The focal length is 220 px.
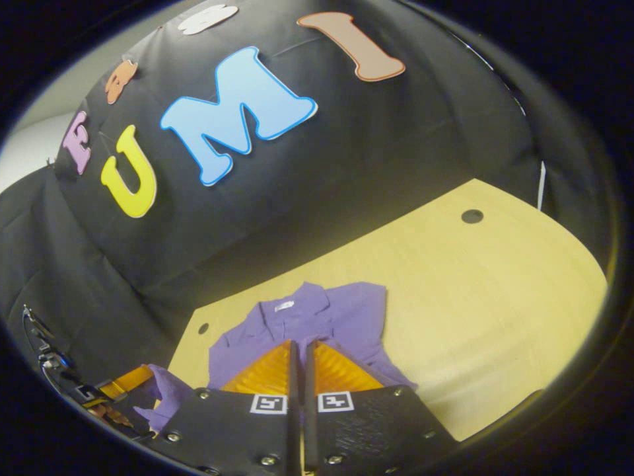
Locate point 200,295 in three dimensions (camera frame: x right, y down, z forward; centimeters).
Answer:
(-44.2, 25.0, 69.2)

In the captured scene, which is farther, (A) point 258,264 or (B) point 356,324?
(A) point 258,264

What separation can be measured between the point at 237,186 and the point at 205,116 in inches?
8.92

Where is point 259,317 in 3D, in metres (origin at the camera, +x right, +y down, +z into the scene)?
(-0.133, 0.212, 0.455)

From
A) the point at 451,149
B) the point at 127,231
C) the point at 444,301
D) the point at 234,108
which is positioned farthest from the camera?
the point at 127,231

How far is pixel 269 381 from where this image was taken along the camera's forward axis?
7.8cm

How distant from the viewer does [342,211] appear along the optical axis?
515mm

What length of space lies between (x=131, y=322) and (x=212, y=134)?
3.360 ft

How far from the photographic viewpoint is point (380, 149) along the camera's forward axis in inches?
17.07

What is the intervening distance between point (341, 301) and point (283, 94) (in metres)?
0.500

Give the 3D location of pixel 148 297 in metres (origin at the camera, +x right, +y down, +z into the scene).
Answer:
(-0.778, 0.313, 0.715)

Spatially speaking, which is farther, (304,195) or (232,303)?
(232,303)

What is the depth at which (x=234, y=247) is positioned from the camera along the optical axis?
1.875 feet

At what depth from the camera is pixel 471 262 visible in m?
0.303

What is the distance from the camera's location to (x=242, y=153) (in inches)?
16.85

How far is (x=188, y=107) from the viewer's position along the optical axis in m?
0.356

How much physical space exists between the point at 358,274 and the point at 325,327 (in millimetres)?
154

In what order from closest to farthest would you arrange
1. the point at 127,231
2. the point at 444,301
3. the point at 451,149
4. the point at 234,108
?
the point at 444,301 → the point at 234,108 → the point at 451,149 → the point at 127,231

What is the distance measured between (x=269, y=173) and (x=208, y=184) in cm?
16.7

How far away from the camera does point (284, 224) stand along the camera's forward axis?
1.737ft

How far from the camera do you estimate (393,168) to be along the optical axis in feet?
1.504

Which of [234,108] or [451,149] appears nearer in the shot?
[234,108]

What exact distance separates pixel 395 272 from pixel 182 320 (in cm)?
93.5
